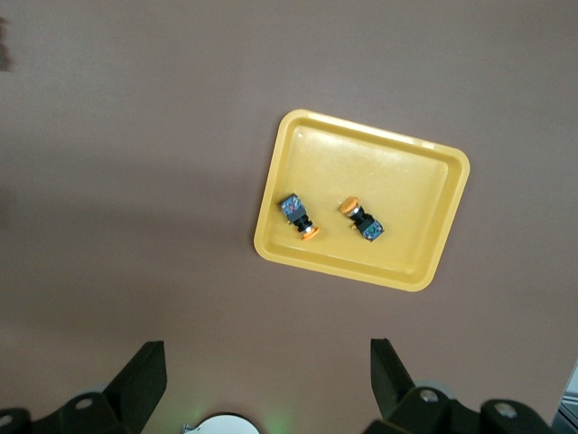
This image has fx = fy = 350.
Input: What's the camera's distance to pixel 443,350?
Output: From the lens, pixel 443,350 is about 69.6 cm away.
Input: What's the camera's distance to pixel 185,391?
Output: From the lens, pixel 185,391 is about 70.4 cm away.
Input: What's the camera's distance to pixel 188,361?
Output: From the lens, pixel 188,361 is about 68.9 cm away.
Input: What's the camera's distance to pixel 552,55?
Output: From the lens, pixel 552,55 is about 58.0 cm away.
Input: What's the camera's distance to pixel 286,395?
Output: From the lens, pixel 286,395 is about 71.1 cm away.
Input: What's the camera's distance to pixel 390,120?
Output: From the lens, pixel 390,120 is about 59.8 cm away.
